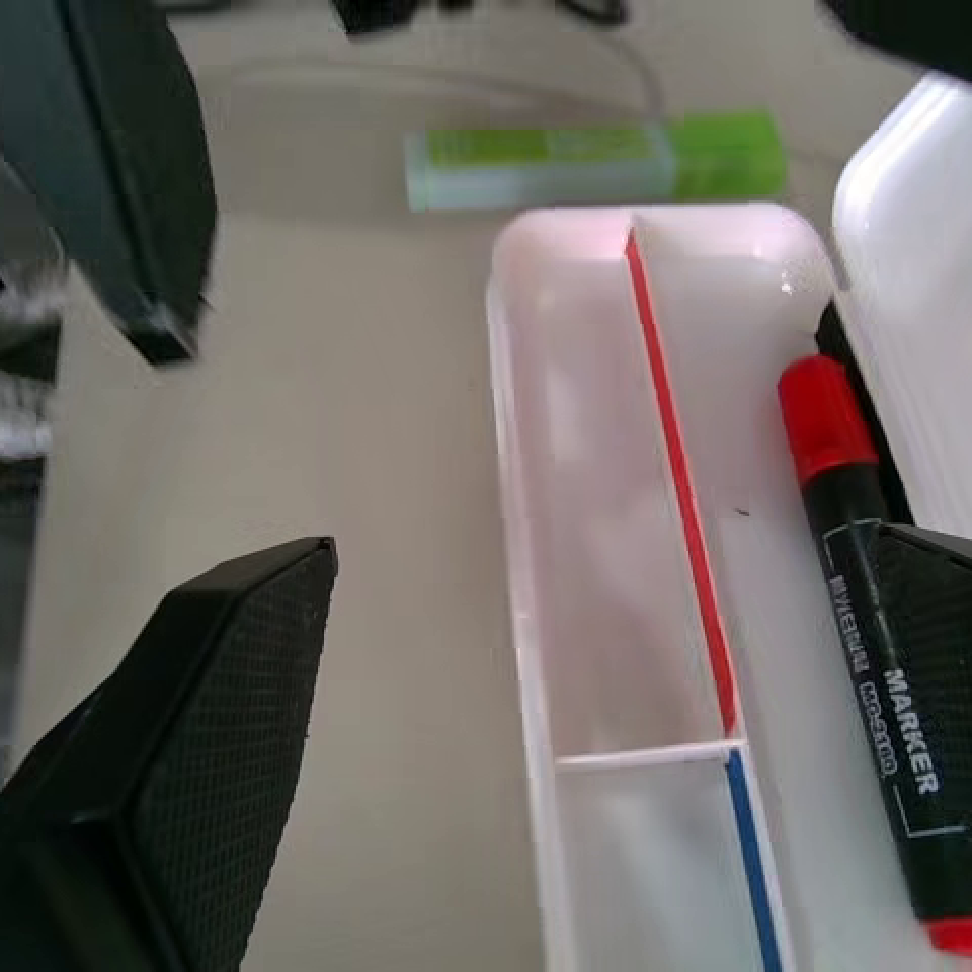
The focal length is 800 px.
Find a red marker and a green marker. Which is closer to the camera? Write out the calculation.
Red marker: pixel (879, 671), depth ≈ 15.7 cm
Green marker: pixel (596, 160), depth ≈ 23.2 cm
Compare the depths: 15.7 < 23.2
Closer to the camera: red marker
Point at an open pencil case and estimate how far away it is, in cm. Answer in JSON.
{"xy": [606, 610], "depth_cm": 18.0}
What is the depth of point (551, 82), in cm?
25.7
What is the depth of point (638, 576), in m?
0.184
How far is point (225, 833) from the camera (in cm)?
6.7
